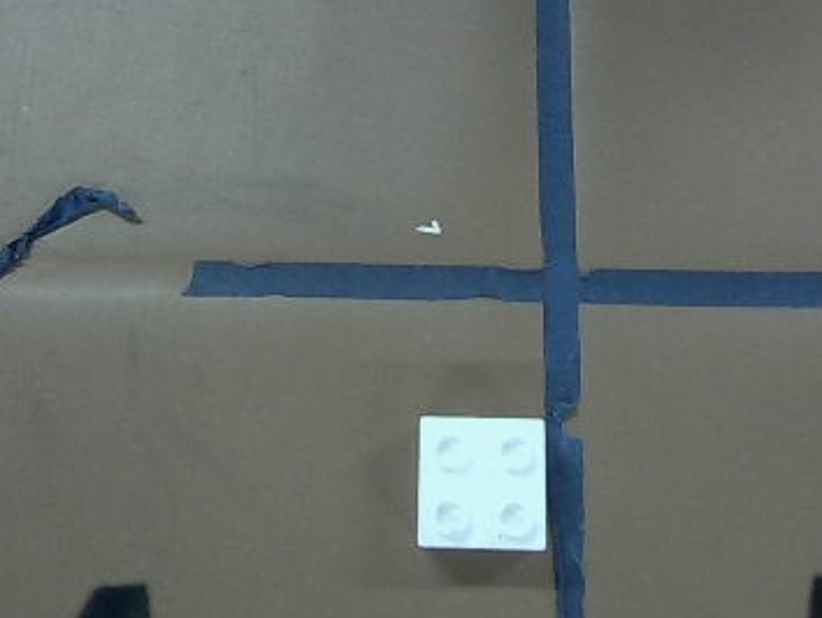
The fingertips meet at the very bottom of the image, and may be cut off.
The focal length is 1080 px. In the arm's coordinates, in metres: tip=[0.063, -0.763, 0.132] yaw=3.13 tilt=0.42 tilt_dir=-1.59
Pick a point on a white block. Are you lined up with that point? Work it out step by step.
White block: pixel (479, 491)
Where the gripper would land: (445, 588)
Error right in the picture ≈ 0.009 m
Error up in the picture ≈ 0.023 m
Picture right, in the arm's axes = (cos(yaw), sin(yaw)) = (cos(3.13), sin(3.13)) = (-1.000, 0.012)
Picture up, in the arm's axes = (-sin(yaw), cos(yaw)) = (-0.012, -1.000)
Move = error right × picture right + error up × picture up = 0.009 × (-1.000, 0.012) + 0.023 × (-0.012, -1.000) = (-0.009, -0.023) m
Target = tip + move = (0.063, -0.763) + (-0.009, -0.023) = (0.054, -0.786) m
Length of the move = √((-0.009)² + (-0.023)²) = 0.025 m
Lined up (within 0.02 m)? 0.025 ≥ 0.02, so no
